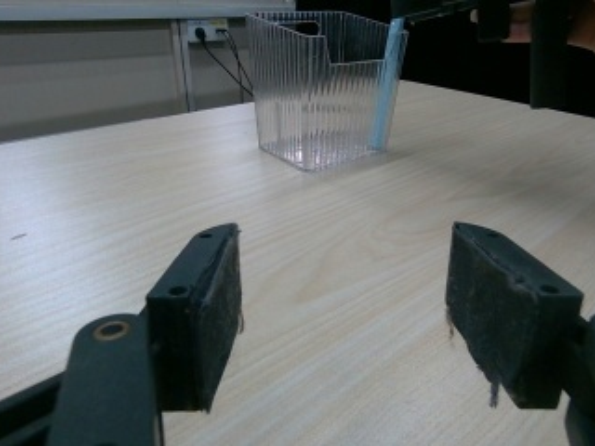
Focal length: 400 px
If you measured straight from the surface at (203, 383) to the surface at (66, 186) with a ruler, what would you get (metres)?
Roughly 0.284 metres
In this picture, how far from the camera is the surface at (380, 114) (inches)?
Roughly 13.7 inches
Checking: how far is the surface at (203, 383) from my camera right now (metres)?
Roughly 0.072 metres
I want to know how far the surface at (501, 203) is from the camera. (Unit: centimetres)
Roughly 29.2 centimetres
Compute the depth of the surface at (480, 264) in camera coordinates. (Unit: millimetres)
Roughly 85 millimetres
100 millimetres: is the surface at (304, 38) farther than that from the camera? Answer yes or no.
Yes
